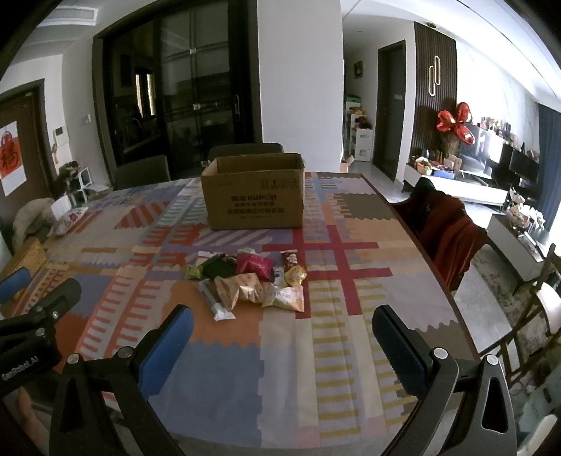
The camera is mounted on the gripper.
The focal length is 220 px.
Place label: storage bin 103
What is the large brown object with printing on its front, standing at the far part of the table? It is a cardboard box.
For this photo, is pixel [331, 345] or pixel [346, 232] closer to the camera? pixel [331, 345]
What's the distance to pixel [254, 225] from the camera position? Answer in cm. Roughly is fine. 53
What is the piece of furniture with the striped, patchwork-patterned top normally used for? It is a table, normally used for putting things on, eating or working at.
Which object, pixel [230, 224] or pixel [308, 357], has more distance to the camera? pixel [230, 224]
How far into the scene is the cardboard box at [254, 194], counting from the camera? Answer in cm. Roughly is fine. 48
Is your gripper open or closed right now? The gripper is open.
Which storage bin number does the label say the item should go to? Storage bin 103.
